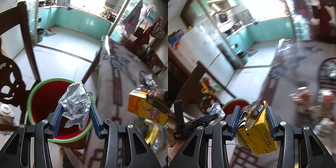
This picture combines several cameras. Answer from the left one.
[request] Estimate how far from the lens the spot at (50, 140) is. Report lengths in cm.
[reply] 18.5 cm
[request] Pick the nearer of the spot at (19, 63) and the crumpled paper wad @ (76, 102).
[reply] the crumpled paper wad @ (76, 102)
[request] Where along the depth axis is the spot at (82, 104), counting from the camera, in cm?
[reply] 10.7 cm
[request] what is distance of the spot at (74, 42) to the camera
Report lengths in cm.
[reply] 172.4 cm
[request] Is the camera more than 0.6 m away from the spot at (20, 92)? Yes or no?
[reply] no
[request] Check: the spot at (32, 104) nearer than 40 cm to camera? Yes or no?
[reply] yes
